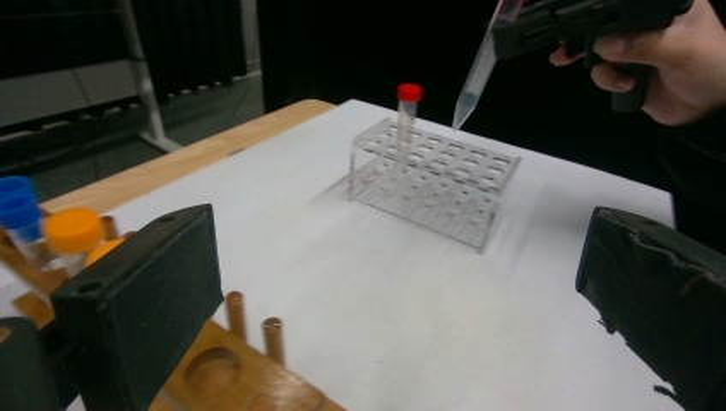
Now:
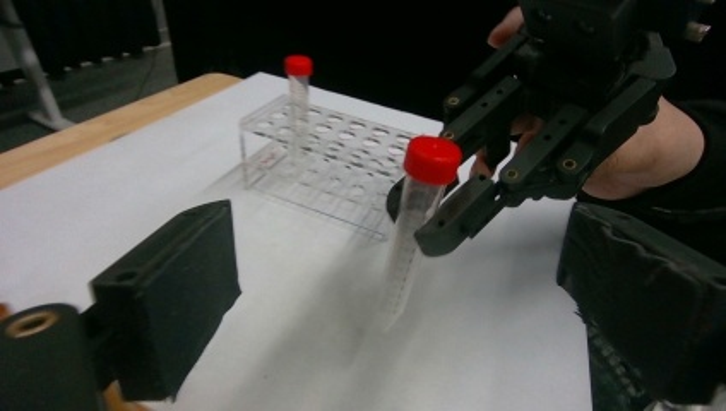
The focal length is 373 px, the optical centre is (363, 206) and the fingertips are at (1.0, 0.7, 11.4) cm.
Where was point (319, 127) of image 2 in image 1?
[421, 147]
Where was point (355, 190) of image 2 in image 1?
[452, 205]
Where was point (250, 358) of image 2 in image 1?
[364, 345]
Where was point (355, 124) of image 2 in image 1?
[453, 146]
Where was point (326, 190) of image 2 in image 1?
[424, 204]
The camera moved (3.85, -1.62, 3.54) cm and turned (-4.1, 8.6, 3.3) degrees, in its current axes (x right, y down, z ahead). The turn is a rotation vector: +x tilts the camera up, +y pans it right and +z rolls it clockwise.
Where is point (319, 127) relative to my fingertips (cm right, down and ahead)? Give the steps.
Same point in image 1: (421, 147)
Lens distortion: small
Corrected for the turn = (421, 147) rotated by (4.1, -8.6, -3.3) degrees = (361, 118)
Shift in x = 361 - 319 = 42 px
Pixels from centre = 361 - 363 = -2 px
Depth = (focal length * move right - pixels from centre * move ahead) / shift = (373 * 3.85 - (-2) * 3.54) / 42 = (1436.05 - (-7.08)) / 42 = 1443.13 / 42 = 34.4 cm
Right of the camera = (x - centre x) * depth / focal length = (319 - 363) * 34.4 / 373 = -4.1 cm
Down from the camera = (y - centre y) * depth / focal length = (127 - 206) * 34.4 / 373 = -7.3 cm
From the fingertips = (right, down, depth) - fingertips = (-4.1, -7.3, 34.4) - (1.0, 0.7, 11.4) = (-5.1, -8.0, 23.0) cm
Would closing now pinch that exact spot? no
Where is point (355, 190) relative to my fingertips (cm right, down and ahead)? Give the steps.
Same point in image 1: (452, 205)
Lens distortion: small
Corrected for the turn = (452, 205) rotated by (4.1, -8.6, -3.3) degrees = (394, 175)
Shift in x = 394 - 355 = 39 px
Pixels from centre = 394 - 363 = 31 px
Depth = (focal length * move right - pixels from centre * move ahead) / shift = (373 * 3.85 - 31 * 3.54) / 39 = (1436.05 - 109.74) / 39 = 1326.31 / 39 = 34.0 cm
Right of the camera = (x - centre x) * depth / focal length = (355 - 363) * 34.0 / 373 = -0.7 cm
Down from the camera = (y - centre y) * depth / focal length = (190 - 206) * 34.0 / 373 = -1.5 cm
From the fingertips = (right, down, depth) - fingertips = (-0.7, -1.5, 34.0) - (1.0, 0.7, 11.4) = (-1.7, -2.2, 22.6) cm
Would closing now pinch that exact spot? no
